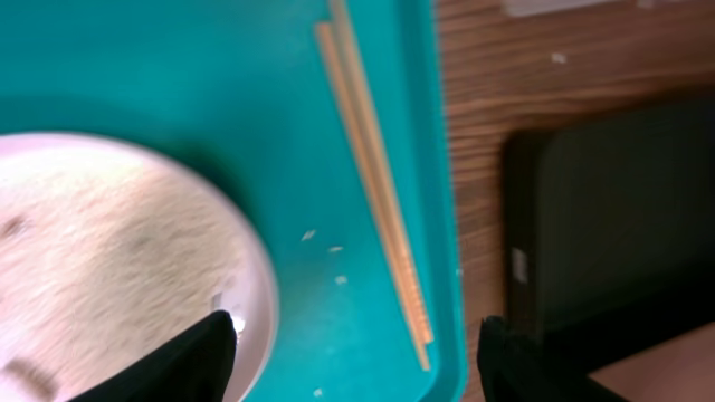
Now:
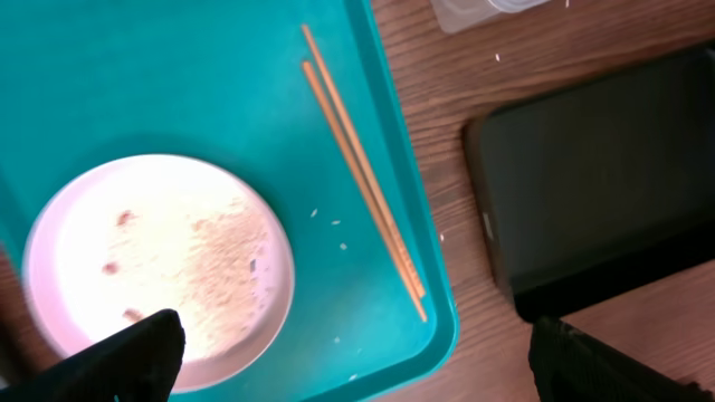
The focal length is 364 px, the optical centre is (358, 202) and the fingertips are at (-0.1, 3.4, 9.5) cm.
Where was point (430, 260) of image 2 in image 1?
[445, 302]
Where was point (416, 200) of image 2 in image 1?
[440, 228]
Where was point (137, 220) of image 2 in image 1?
[37, 231]
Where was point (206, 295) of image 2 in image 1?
[143, 341]
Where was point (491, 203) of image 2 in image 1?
[533, 242]
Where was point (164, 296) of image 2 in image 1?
[78, 341]
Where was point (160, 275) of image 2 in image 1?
[72, 313]
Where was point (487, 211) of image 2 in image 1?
[524, 248]
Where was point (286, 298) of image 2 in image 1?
[264, 343]
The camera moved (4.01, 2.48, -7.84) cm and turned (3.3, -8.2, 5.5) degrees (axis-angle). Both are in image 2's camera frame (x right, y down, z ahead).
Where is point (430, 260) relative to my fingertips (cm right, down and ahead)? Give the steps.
Match in image 1: (445, 302)
Lens distortion: small
Without the rotation = (445, 302) rotated by (-3.3, 8.2, -5.5) degrees = (516, 318)
Shift in x = 516 - 430 = 86 px
Pixels from centre = 516 - 358 = 158 px
Depth = (focal length · move right - pixels from centre · move ahead) / shift = (364 · 4.01 - 158 · (-7.84)) / 86 = (1459.64 - (-1238.72)) / 86 = 2698.36 / 86 = 31.4 cm
Right of the camera = (x - centre x) · depth / focal length = (430 - 358) · 31.4 / 364 = 6.2 cm
Down from the camera = (y - centre y) · depth / focal length = (260 - 202) · 31.4 / 364 = 5.0 cm
Offset = (right, down, depth) - fingertips = (6.2, 5.0, 31.4) - (-0.1, 3.4, 9.5) = (6.3, 1.6, 21.9) cm
Between the fingers? no
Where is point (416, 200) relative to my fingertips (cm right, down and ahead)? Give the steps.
Match in image 1: (440, 228)
Lens distortion: small
Without the rotation = (440, 228) rotated by (-3.3, 8.2, -5.5) degrees = (501, 240)
Shift in x = 501 - 416 = 85 px
Pixels from centre = 501 - 358 = 143 px
Depth = (focal length · move right - pixels from centre · move ahead) / shift = (364 · 4.01 - 143 · (-7.84)) / 85 = (1459.64 - (-1121.12)) / 85 = 2580.76 / 85 = 30.4 cm
Right of the camera = (x - centre x) · depth / focal length = (416 - 358) · 30.4 / 364 = 4.8 cm
Down from the camera = (y - centre y) · depth / focal length = (200 - 202) · 30.4 / 364 = -0.2 cm
Offset = (right, down, depth) - fingertips = (4.8, -0.2, 30.4) - (-0.1, 3.4, 9.5) = (4.9, -3.6, 20.9) cm
Between the fingers? no
